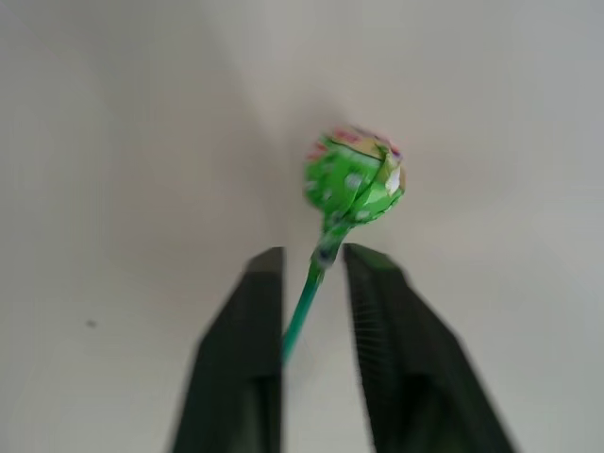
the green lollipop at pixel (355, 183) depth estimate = 9 cm
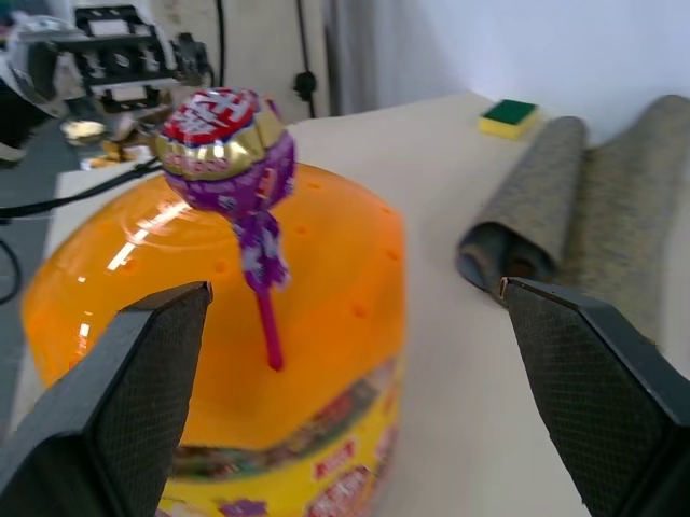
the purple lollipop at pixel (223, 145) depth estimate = 10 cm
